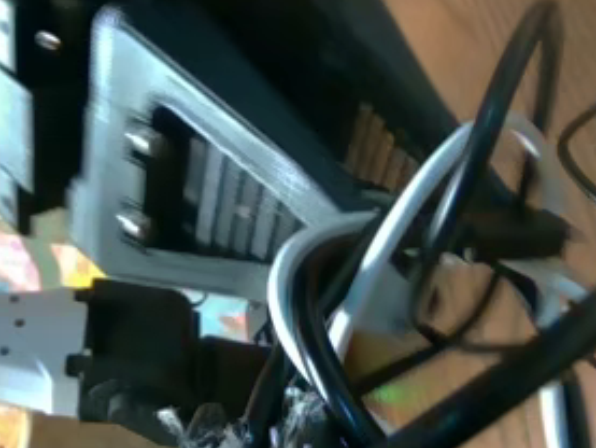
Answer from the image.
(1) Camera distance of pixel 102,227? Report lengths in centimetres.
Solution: 15 centimetres.
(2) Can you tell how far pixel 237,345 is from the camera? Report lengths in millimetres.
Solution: The depth is 471 millimetres.
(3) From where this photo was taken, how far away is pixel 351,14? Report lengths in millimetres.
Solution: 174 millimetres or so.
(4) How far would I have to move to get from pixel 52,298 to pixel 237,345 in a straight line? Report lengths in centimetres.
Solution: The distance is about 13 centimetres.
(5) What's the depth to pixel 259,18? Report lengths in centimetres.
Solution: I'd say 17 centimetres.
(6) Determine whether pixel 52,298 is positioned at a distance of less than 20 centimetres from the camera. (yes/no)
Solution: No
